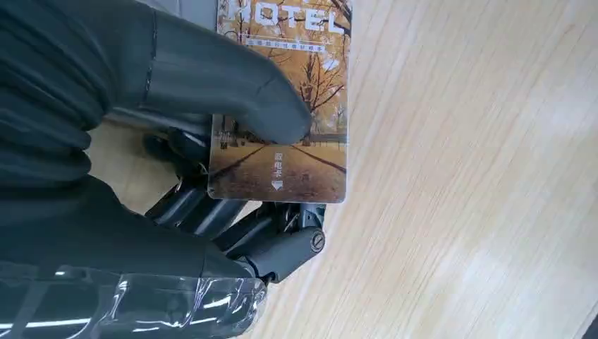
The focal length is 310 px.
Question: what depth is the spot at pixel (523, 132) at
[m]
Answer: approx. 0.191 meters

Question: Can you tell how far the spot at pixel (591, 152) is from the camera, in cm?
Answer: approx. 21.3 centimeters

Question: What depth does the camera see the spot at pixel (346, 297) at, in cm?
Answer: approx. 18.9 centimeters

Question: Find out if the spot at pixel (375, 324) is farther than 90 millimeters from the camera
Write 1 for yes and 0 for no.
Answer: 1

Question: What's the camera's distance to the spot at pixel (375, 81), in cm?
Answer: approx. 15.6 centimeters

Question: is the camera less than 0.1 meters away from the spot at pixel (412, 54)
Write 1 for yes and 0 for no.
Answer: 0

